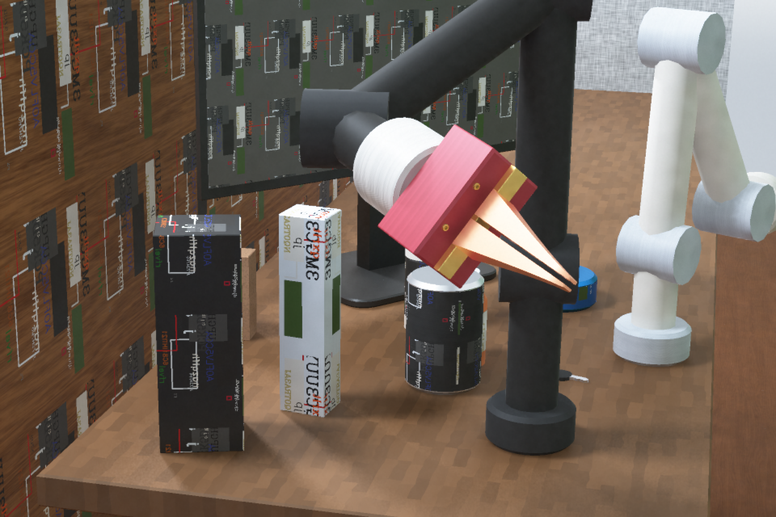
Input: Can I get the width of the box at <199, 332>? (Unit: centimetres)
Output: ~7 cm.
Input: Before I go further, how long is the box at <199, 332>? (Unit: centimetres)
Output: ~20 cm.
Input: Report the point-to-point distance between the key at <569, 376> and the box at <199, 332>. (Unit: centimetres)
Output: ~40 cm.
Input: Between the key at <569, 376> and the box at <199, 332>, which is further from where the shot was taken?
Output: The key.
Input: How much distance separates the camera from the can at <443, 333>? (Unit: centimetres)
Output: ~133 cm.
